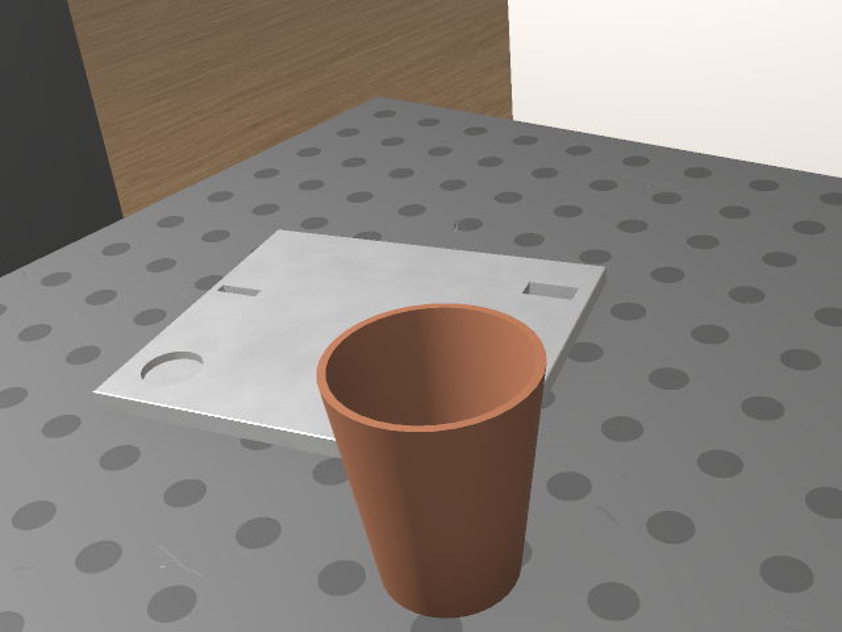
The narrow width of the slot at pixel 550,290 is 0.5 inches.
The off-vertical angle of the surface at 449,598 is 7°.
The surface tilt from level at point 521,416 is 83°.
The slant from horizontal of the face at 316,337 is 0°.
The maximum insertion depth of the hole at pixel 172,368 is 0.2 inches.
